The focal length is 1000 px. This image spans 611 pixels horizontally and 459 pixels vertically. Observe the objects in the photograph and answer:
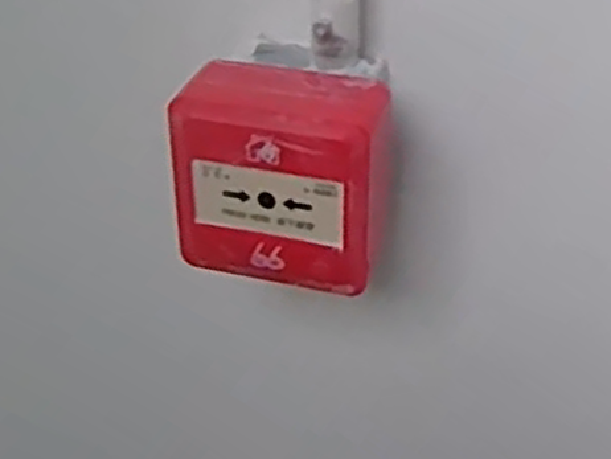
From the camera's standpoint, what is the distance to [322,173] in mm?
410

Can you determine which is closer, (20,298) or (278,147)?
(278,147)

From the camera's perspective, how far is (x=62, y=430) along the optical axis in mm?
629

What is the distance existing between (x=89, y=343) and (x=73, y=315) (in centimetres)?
2.7

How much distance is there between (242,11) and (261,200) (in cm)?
12.2

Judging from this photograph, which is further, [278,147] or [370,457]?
[370,457]

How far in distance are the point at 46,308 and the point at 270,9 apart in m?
0.211

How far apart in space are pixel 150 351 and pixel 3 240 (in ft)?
0.459

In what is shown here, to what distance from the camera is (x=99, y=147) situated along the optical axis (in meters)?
0.501

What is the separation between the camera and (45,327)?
22.59 inches

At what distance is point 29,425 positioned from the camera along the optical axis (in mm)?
617

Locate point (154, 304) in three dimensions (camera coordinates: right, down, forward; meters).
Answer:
(-0.091, 0.045, 0.597)

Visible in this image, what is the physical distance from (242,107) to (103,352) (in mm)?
248

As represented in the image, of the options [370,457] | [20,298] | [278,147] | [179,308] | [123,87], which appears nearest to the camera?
[278,147]

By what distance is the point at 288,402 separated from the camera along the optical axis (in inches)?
26.36

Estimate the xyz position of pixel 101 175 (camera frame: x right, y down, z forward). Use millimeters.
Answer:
(-106, -28, 515)

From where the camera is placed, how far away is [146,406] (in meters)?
0.644

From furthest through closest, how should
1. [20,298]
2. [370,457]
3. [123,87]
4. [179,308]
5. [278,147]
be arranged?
[370,457] → [179,308] → [20,298] → [123,87] → [278,147]

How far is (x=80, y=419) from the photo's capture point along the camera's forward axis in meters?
0.630

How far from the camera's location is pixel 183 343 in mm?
623

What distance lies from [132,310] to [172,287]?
0.090ft

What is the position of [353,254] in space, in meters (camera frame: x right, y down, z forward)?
(0.021, 0.011, 0.433)

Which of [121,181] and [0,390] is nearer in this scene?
[121,181]
